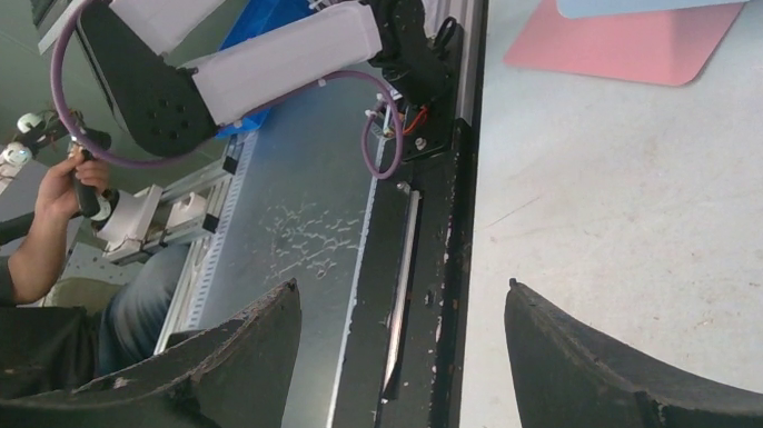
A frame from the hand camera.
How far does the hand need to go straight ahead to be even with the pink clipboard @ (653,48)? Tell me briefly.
12.7 inches along the approach axis.

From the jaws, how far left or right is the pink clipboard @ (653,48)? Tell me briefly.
8.9 inches to the right.

